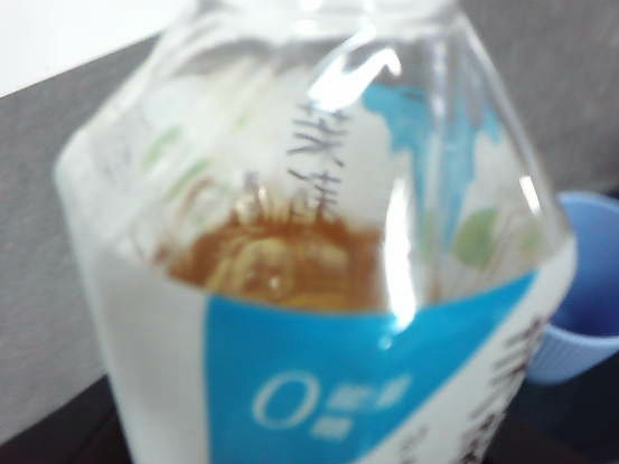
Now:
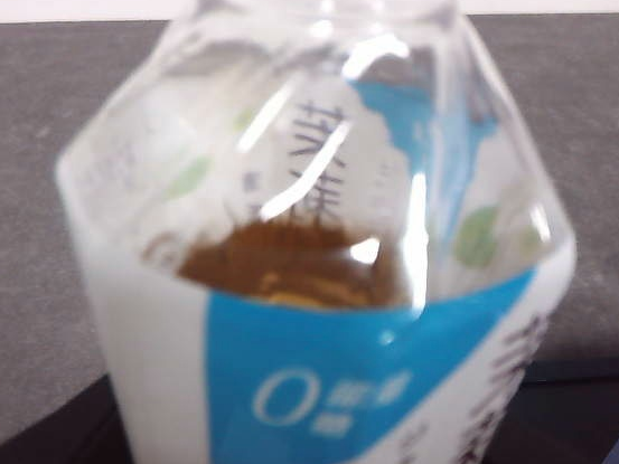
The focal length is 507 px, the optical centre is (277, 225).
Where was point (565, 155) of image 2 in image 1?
[512, 56]
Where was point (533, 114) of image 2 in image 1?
[485, 21]
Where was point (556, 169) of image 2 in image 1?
[505, 72]
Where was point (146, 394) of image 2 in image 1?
moved
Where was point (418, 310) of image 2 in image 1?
moved
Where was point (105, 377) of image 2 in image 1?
on the gripper
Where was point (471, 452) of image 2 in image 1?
on the gripper
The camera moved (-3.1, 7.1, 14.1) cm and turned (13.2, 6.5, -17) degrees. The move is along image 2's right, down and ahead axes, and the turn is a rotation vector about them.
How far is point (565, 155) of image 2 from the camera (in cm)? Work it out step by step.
In image 1: (512, 56)
Lens distortion: small
With the camera's turn undone = (512, 56) rotated by (-13.2, -6.5, 17) degrees = (459, 243)
Shift in x = 459 − 565 = -106 px
Pixels from centre = 459 − 277 = 182 px
Depth = (focal length × move right − pixels from centre × move ahead) ÷ shift = (507 × (-3.1) − 182 × 14.1) ÷ (-106) = (-1571.7 − 2566.2) ÷ (-106) = -4137.9 ÷ (-106) = 39.0 cm
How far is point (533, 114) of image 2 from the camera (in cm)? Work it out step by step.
In image 1: (485, 21)
Lens distortion: small
With the camera's turn undone = (485, 21) rotated by (-13.2, -6.5, 17) degrees = (442, 205)
Shift in x = 442 − 533 = -91 px
Pixels from centre = 442 − 277 = 165 px
Depth = (focal length × move right − pixels from centre × move ahead) ÷ shift = (507 × (-3.1) − 165 × 14.1) ÷ (-91) = (-1571.7 − 2326.5) ÷ (-91) = -3898.2 ÷ (-91) = 42.8 cm
